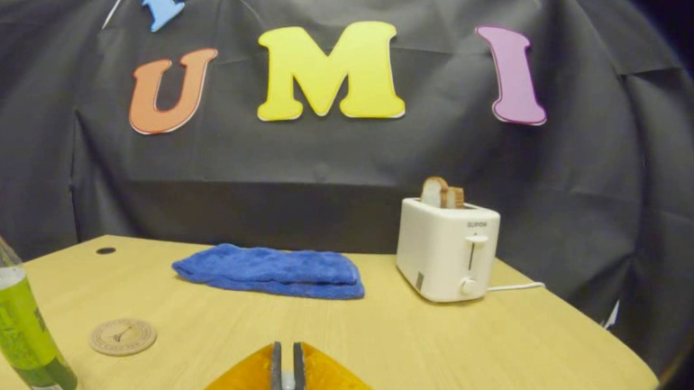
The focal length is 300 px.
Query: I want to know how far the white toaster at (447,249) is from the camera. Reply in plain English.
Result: About 42.0 centimetres.
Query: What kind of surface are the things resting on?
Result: A light wooden table
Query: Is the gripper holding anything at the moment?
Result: No, the gripper doesn't appear to be holding anything.
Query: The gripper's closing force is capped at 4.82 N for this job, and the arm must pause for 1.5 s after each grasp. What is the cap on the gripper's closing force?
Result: The closing force is capped at 4.82 N.
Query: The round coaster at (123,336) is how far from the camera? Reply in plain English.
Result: Maybe 22.9 centimetres.
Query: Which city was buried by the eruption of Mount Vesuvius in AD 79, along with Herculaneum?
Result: Pompeii was buried by that eruption along with Herculaneum.
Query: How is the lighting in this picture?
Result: Bright and fairly even
